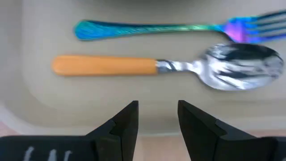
The gap from the gripper tips to the blue fork at (152, 28) is around 73 mm.
The forward offset of the orange-handled spoon at (107, 65) from the gripper's fingertips along the gripper's axis is 32 mm.
With the gripper as reference, the orange-handled spoon at (107, 65) sits to the left.
To point right at the orange-handled spoon at (107, 65), the image-frame shift for the gripper is up.
